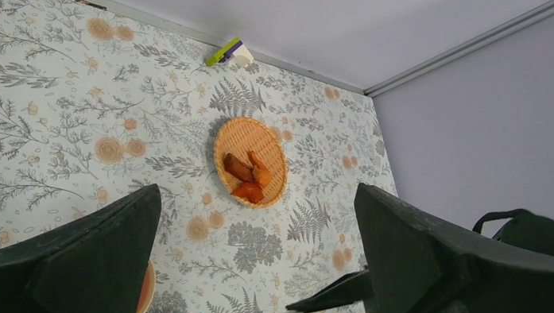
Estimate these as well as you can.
**Question:** Is the point at (125, 299) more distant from the camera than 6 cm?
**Answer:** Yes.

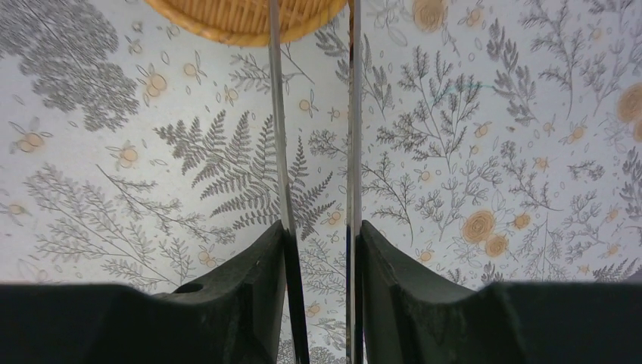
**Question:** Is the point at (345, 49) more distant from the camera than 10 cm?
**Answer:** Yes.

